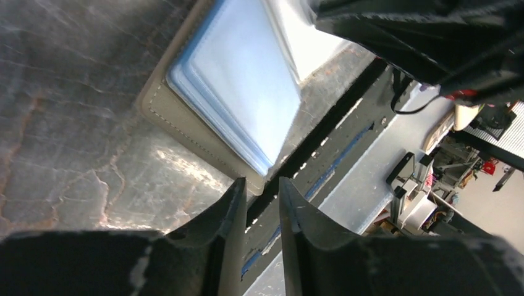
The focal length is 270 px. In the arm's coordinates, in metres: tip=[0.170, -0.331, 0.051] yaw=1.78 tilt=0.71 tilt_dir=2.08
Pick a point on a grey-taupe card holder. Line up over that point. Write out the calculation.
Grey-taupe card holder: at (164, 109)
Going straight down, the gripper lands at: (247, 168)
Gap right in the image ~ -0.038 m
Gap up in the image ~ 0.055 m
Image right, in the arm's axes = (cos(yaw), sin(yaw)) = (cos(1.78), sin(1.78)) = (-0.208, 0.978)
Image up, in the arm's axes = (-sin(yaw), cos(yaw)) = (-0.978, -0.208)
Move = gap right * image right + gap up * image up = -0.038 * (-0.208, 0.978) + 0.055 * (-0.978, -0.208) = (-0.046, -0.049) m
New position = tip + move = (0.170, -0.331) + (-0.046, -0.049) = (0.124, -0.380) m
Length of the move = sqrt((-0.046)**2 + (-0.049)**2) = 0.067 m
Lined up already (within 0.02 m)? 0.067 >= 0.02, so no
